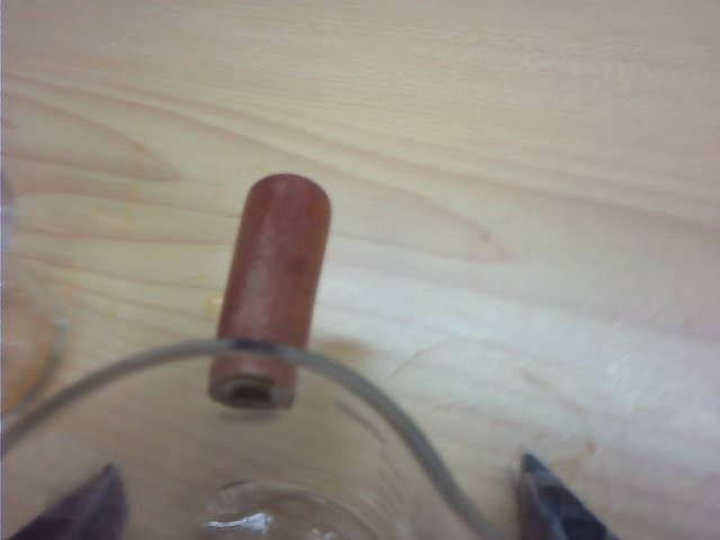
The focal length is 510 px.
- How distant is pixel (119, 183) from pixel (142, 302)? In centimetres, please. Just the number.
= 4.7
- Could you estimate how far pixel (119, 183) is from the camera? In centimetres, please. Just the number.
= 16.2
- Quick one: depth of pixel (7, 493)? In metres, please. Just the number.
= 0.113
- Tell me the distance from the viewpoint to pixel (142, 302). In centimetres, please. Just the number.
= 13.6
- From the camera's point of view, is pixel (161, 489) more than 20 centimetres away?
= no
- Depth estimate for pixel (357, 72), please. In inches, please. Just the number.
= 6.9
